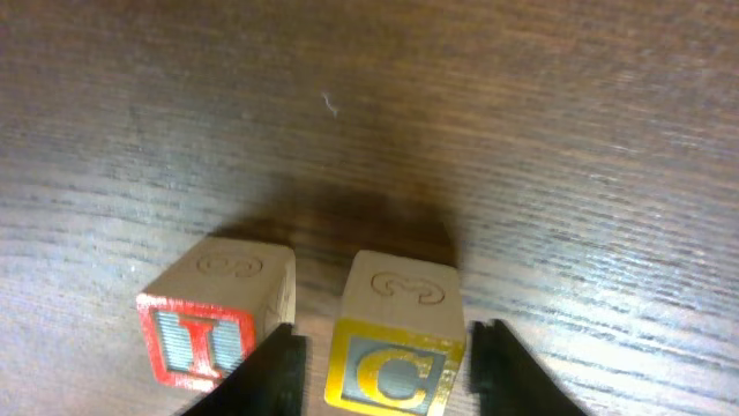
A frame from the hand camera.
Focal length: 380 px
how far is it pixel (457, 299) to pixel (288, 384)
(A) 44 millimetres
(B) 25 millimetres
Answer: (A)
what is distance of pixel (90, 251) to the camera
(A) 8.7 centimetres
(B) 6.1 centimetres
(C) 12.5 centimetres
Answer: (C)
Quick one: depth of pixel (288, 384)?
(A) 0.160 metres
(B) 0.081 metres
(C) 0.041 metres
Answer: (B)
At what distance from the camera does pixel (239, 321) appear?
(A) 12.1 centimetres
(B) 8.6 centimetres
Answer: (B)
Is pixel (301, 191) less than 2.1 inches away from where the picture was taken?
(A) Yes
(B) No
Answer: (B)
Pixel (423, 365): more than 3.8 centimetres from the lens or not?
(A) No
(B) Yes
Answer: (B)
